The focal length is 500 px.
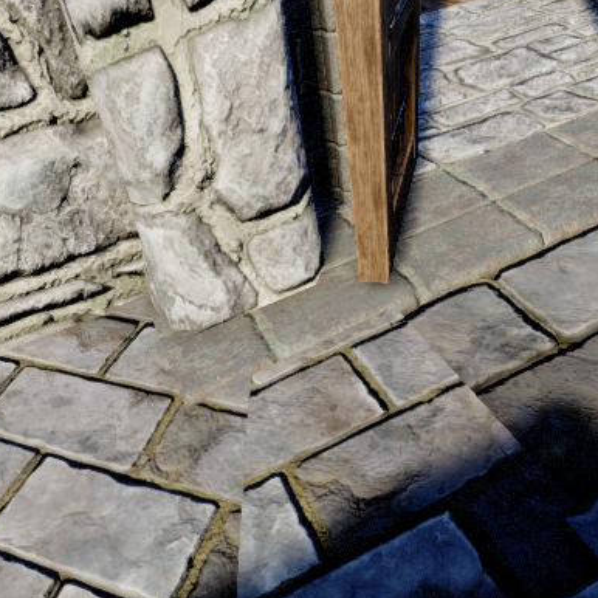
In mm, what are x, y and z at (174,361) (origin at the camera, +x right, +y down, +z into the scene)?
(-394, 209, 1592)

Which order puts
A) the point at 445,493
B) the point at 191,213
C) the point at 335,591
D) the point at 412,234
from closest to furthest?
the point at 335,591
the point at 445,493
the point at 191,213
the point at 412,234

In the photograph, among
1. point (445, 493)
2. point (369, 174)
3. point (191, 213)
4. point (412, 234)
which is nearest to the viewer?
point (445, 493)

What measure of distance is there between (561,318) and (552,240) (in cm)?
40

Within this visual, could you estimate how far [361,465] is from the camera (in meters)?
1.25

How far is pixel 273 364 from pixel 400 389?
16.1 inches

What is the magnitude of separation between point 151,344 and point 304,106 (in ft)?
3.26

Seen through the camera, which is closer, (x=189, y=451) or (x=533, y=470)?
(x=533, y=470)

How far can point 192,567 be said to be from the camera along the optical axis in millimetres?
1133

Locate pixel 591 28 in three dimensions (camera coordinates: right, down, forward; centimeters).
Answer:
(180, -164, 316)

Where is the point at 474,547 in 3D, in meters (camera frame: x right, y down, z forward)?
(0.40, 0.57, 1.04)

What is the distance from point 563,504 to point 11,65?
1746 mm

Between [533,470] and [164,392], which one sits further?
[164,392]

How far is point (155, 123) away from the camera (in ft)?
4.37

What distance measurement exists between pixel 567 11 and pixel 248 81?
3118 millimetres

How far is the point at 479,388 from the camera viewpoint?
1.41m

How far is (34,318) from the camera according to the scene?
5.85 feet

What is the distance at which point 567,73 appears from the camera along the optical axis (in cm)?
274

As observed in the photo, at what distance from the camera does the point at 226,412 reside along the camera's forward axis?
1.45 metres

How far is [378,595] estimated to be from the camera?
3.29 ft

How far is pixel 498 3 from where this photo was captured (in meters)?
3.76

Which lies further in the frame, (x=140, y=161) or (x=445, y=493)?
(x=140, y=161)

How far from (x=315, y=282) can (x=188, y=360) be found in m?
0.51
